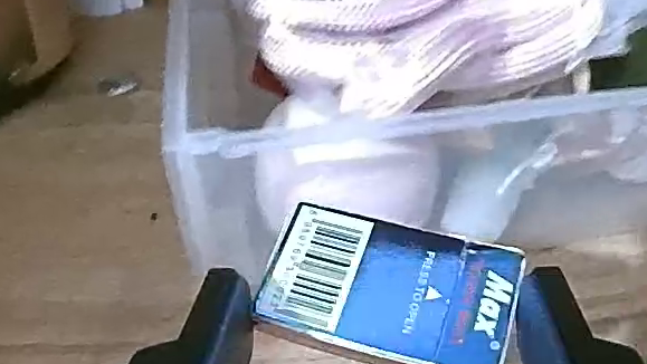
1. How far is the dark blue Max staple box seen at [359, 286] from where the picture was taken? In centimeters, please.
Approx. 12.3 centimeters
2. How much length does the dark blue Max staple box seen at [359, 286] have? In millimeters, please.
Approx. 46 millimeters
